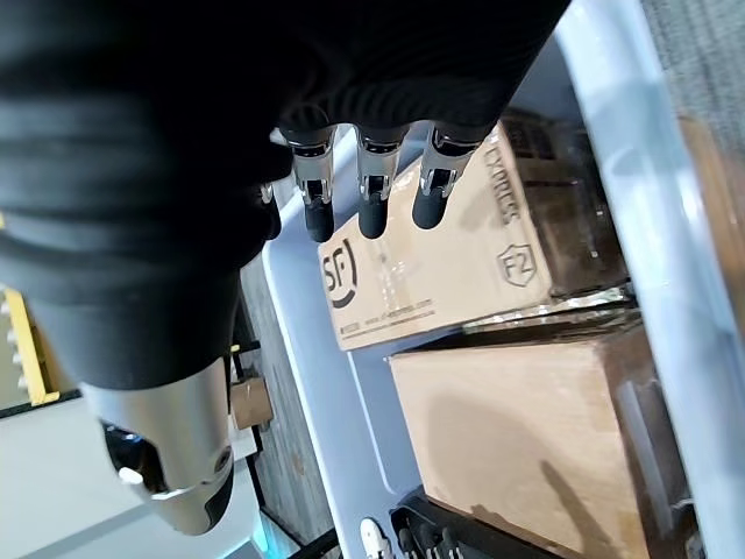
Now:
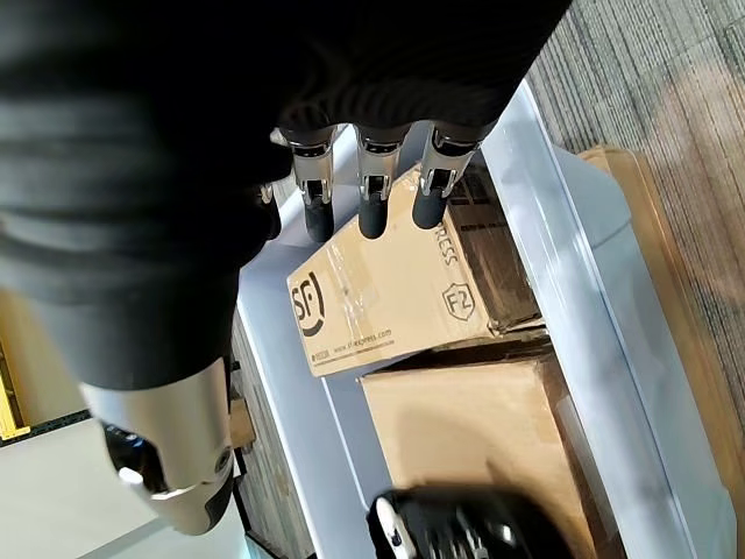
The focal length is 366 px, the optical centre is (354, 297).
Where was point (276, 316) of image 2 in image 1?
[304, 289]
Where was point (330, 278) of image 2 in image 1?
[366, 245]
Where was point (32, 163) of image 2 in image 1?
on the gripper
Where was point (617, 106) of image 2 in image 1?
[687, 74]
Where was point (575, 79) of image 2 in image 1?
hidden
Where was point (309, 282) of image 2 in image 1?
[342, 250]
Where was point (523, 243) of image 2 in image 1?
[617, 186]
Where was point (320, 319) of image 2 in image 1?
[352, 289]
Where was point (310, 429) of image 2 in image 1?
[333, 406]
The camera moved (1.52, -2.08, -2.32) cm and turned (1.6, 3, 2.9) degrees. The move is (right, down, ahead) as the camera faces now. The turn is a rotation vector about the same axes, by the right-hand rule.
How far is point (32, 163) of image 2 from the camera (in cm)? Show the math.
Same point in image 1: it moves with the camera, so can't triangulate
Depth: about 4.5 cm
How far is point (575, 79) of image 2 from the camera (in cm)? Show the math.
Same point in image 1: hidden, so can't triangulate
Depth: about 48.6 cm
